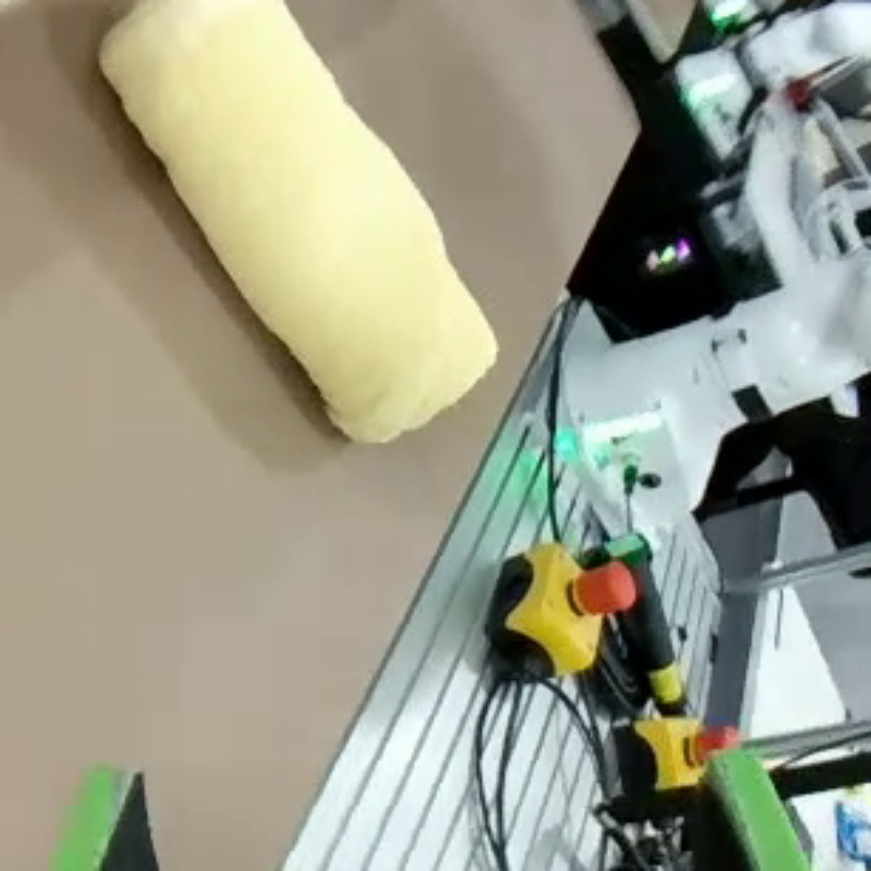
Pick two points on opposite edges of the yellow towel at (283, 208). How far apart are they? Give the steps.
Physical span: about 8.2 cm
Endpoints: (216, 254), (381, 143)
Span in pixels = sqrt((381 - 216)^2 + (254 - 143)^2) = 199 px
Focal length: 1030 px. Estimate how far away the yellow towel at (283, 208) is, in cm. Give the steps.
Depth = focal length * physical span / span in pixels = 1030 * 8.2 / 199 = 42.4 cm
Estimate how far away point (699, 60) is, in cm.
189.3
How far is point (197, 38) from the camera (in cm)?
36.1
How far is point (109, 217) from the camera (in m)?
0.379
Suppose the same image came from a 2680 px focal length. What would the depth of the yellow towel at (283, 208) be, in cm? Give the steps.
Depth = focal length * physical span / span in pixels = 2680 * 8.2 / 199 = 110.4 cm
